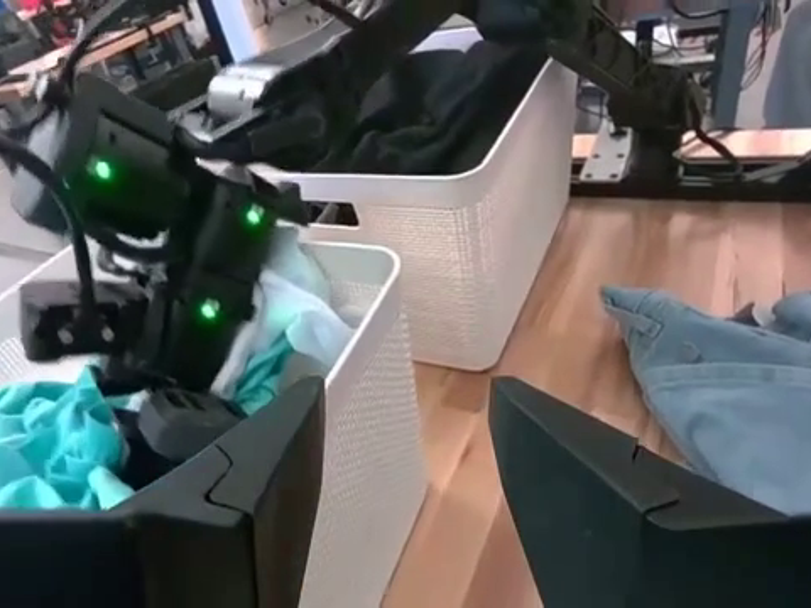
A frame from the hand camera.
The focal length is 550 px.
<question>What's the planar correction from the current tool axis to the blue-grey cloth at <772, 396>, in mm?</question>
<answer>It's 278 mm right and 134 mm down in the gripper's frame.</answer>
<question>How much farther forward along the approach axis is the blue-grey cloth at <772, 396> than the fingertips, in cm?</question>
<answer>The blue-grey cloth at <772, 396> is 24.5 cm ahead.</answer>
